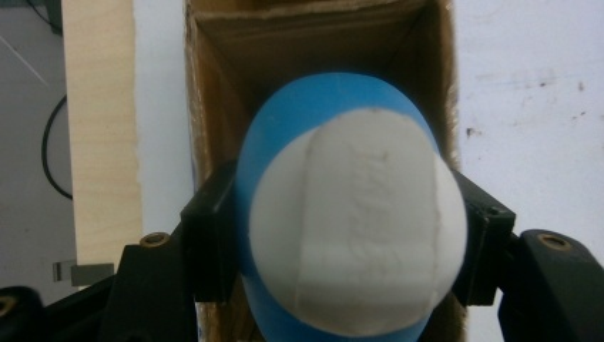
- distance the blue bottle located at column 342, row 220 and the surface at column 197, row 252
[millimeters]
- Somewhere around 38 mm.
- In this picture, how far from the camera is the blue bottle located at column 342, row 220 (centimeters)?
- Looks like 6.3 cm.
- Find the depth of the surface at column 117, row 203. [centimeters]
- Maybe 30.4 cm.
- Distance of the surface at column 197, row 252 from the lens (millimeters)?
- It's 76 mm away.
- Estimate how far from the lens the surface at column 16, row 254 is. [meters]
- Somewhere near 0.980 m.
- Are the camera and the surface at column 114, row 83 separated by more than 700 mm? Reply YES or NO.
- NO
